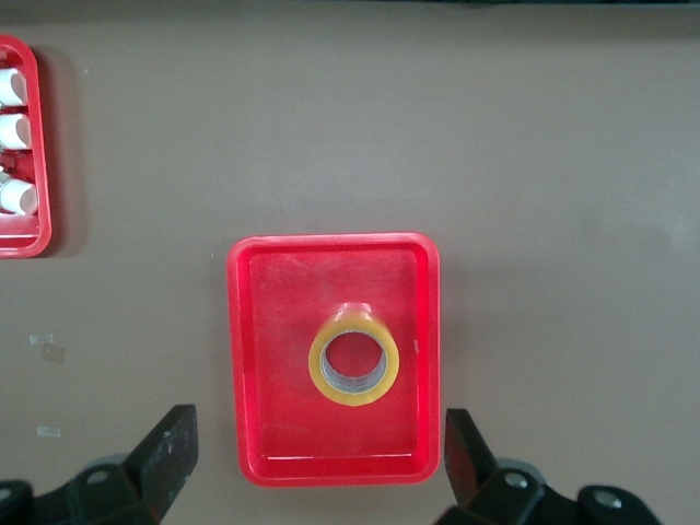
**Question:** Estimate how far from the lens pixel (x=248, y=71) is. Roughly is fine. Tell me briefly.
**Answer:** Estimated at 21 inches.

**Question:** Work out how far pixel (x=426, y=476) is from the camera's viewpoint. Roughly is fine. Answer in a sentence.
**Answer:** The camera is 22 inches from pixel (x=426, y=476).

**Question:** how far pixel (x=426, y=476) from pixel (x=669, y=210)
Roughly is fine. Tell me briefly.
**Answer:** About 19 inches apart.

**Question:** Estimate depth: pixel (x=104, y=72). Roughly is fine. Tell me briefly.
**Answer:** Roughly 21 inches.

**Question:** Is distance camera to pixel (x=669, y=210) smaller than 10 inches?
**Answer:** no

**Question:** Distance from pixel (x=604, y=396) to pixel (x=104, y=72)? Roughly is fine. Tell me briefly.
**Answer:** Looks like 31 inches.

